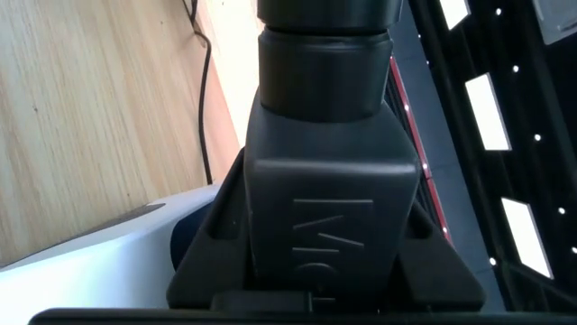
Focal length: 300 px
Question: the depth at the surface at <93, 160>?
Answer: ~0.140 meters

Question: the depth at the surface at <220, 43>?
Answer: ~0.463 meters

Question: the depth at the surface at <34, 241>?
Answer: ~0.101 meters

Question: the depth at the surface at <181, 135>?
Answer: ~0.248 meters

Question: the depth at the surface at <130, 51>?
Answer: ~0.210 meters

